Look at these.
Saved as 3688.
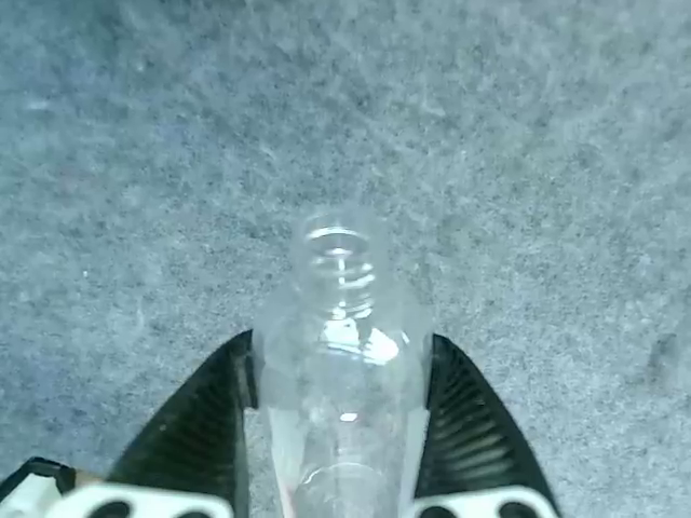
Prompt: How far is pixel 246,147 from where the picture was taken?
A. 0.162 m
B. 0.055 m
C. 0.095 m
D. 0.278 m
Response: A

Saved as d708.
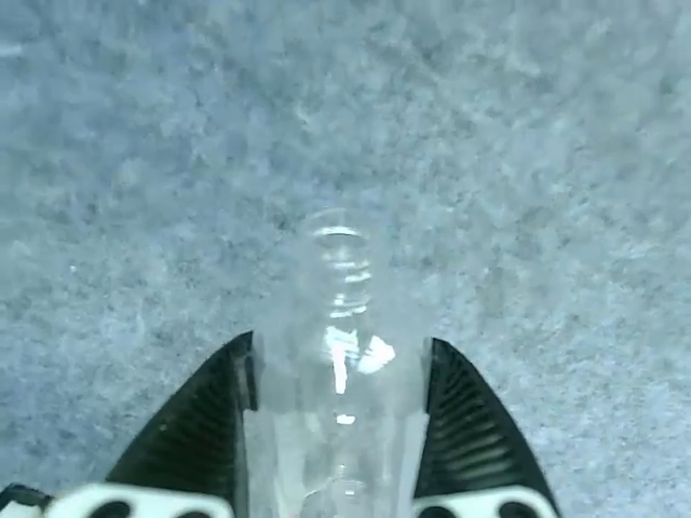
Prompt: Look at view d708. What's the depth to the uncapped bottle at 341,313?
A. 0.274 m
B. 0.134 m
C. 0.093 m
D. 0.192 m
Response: B

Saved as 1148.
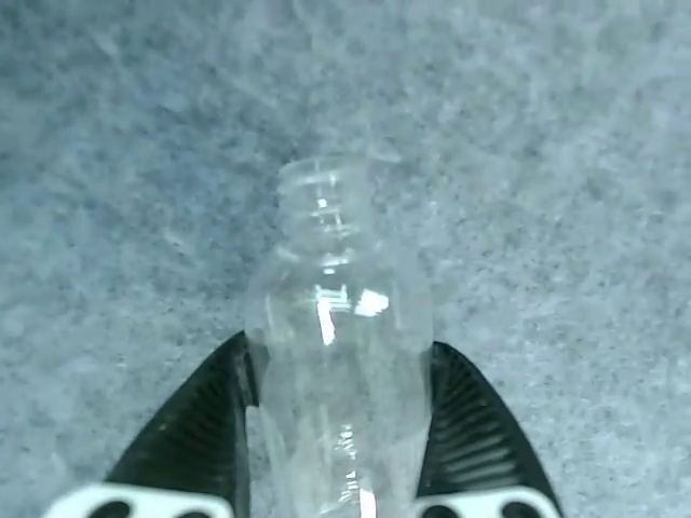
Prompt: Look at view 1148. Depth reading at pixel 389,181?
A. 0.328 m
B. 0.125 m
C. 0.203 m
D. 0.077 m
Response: B

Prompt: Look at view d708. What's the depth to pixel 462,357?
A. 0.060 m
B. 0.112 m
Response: B

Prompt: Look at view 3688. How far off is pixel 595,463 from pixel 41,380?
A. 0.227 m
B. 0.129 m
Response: A

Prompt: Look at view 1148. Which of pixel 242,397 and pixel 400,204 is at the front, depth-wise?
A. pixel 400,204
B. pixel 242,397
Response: B

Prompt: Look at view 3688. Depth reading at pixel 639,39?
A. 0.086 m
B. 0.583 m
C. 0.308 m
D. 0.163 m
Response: D

